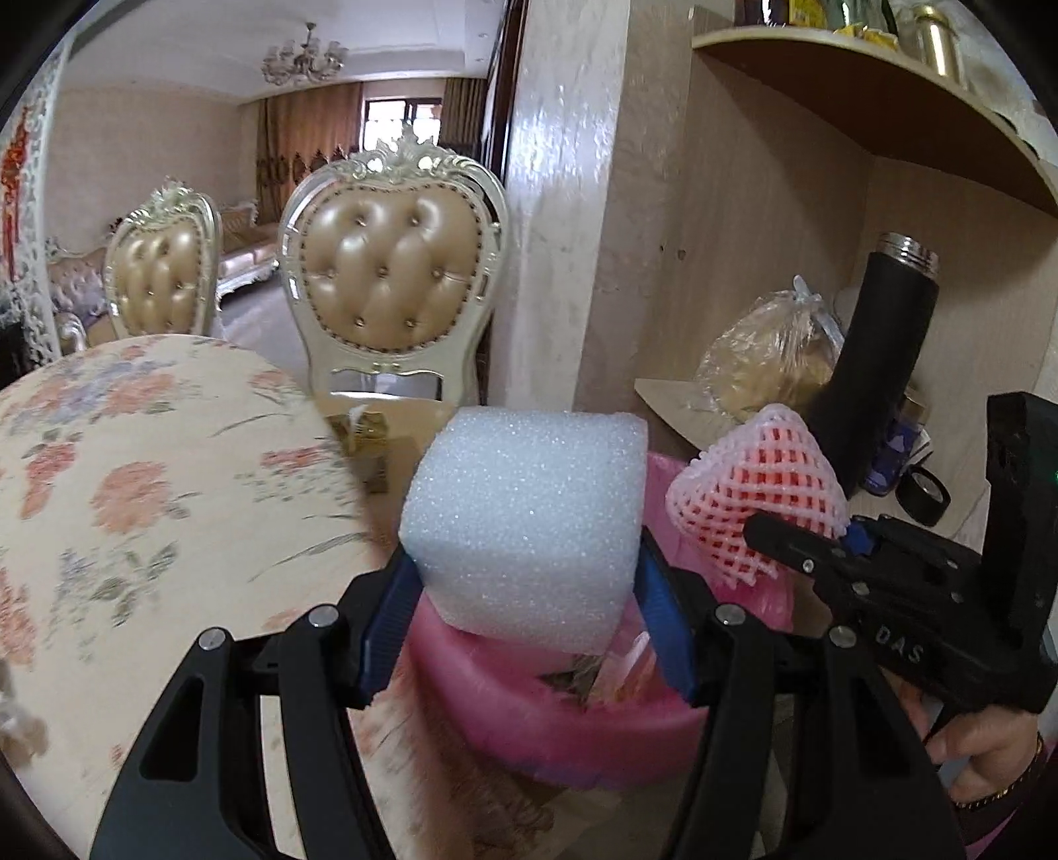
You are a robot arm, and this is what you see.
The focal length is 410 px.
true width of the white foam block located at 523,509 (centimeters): 6.1
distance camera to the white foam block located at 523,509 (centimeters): 10.0
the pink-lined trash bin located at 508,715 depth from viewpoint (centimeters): 14.1
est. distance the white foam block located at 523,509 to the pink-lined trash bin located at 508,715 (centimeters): 10.7
